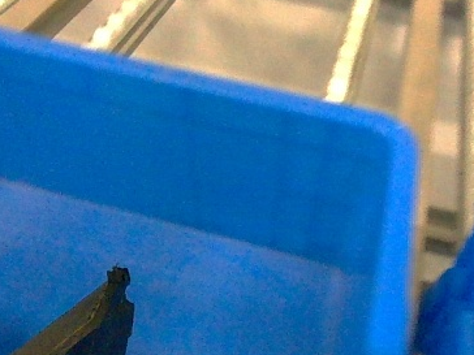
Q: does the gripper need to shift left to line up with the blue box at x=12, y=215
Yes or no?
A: Yes
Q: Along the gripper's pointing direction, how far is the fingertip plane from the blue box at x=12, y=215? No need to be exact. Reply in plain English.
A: The forward offset of the blue box at x=12, y=215 from the gripper's fingertips along the gripper's axis is 0.28 m.
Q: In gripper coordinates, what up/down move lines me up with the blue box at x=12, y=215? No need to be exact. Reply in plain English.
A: For the arm to point straight at the blue box at x=12, y=215, its up/down shift in the gripper's own frame is 0.17 m down.
